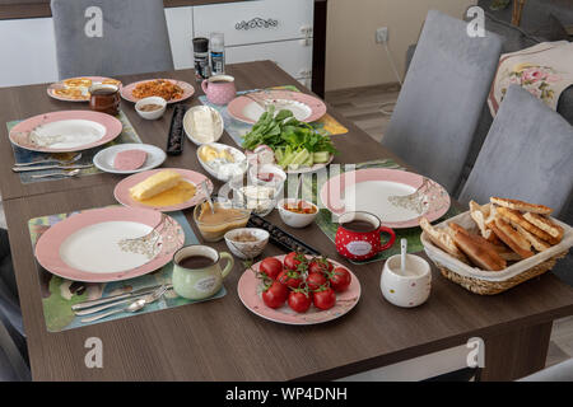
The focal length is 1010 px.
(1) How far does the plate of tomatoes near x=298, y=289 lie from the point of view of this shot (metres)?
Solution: Approx. 1.69 meters.
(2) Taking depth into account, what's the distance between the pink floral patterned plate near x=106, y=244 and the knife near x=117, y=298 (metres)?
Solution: Approx. 0.18 meters.
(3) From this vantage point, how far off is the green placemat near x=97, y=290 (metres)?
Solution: Approx. 1.76 meters.
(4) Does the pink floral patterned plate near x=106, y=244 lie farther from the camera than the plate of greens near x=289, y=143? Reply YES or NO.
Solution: NO.
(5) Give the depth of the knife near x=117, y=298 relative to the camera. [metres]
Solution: Approx. 1.74 meters.
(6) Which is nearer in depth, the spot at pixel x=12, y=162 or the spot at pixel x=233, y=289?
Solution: The spot at pixel x=233, y=289.
